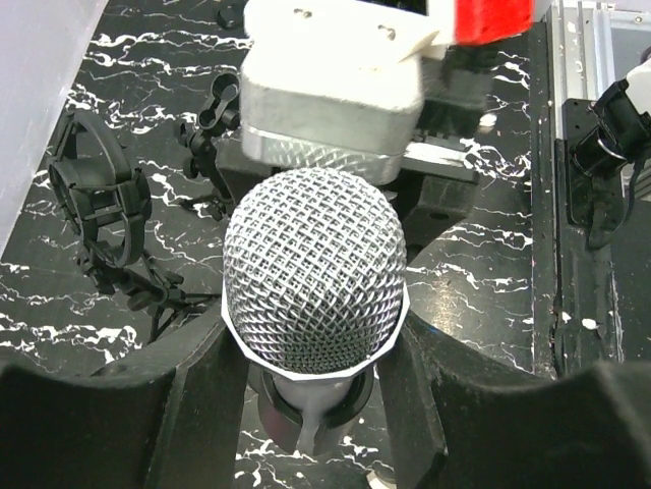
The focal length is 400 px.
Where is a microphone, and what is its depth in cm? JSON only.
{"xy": [315, 300], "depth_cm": 8.5}
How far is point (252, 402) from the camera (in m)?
0.47
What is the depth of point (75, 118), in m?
0.22
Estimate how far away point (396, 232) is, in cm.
9.2
